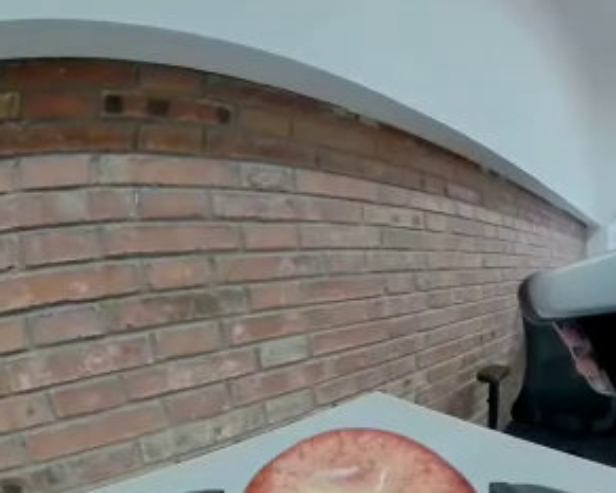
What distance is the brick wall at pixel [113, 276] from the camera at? approximately 477 millimeters
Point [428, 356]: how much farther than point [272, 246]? approximately 225 millimeters
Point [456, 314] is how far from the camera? approximately 952 millimeters
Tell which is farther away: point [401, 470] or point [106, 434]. point [106, 434]
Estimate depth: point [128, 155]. approximately 514 millimeters
